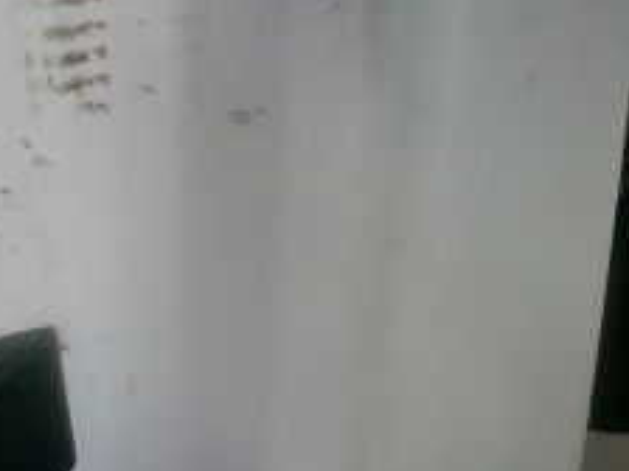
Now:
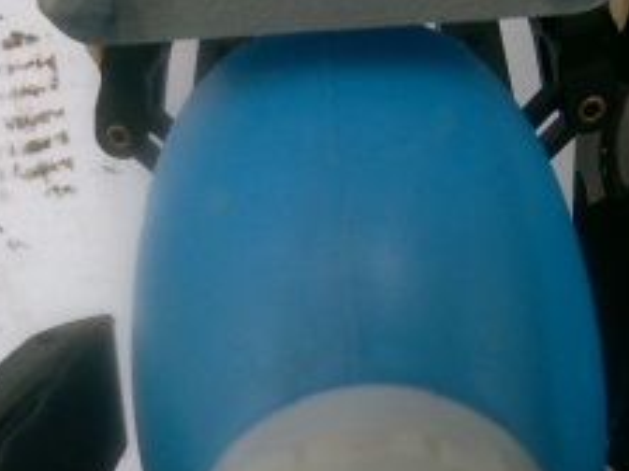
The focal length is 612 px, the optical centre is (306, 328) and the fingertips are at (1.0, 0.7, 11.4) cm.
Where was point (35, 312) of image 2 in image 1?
[54, 234]
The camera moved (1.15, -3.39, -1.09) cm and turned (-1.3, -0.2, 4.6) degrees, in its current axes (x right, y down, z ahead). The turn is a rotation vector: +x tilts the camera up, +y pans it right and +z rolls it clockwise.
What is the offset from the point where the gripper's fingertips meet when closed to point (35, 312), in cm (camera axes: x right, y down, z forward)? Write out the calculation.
Match in image 1: (54, 234)
Lens distortion: small
With the camera's turn undone = (54, 234) rotated by (1.3, 0.2, -4.6) degrees = (48, 240)
Disparity in y = 240 - 312 = -72 px
Pixels from centre = 240 - 328 = -88 px
Depth = (focal length × move down - pixels from centre × move ahead) / disparity = (612 × (-3.39) - (-88) × (-1.09)) / (-72) = (-2074.68 - 95.92) / (-72) = -2170.6 / (-72) = 30.1 cm
Right of the camera = (x - centre x) × depth / focal length = (35 - 306) × 30.1 / 612 = -13.3 cm
Down from the camera = (y - centre y) × depth / focal length = (312 - 328) × 30.1 / 612 = -0.8 cm
From the fingertips = (right, down, depth) - fingertips = (-13.3, -0.8, 30.1) - (1.0, 0.7, 11.4) = (-14.3, -1.5, 18.7) cm
Is that point where the fingertips would close? no
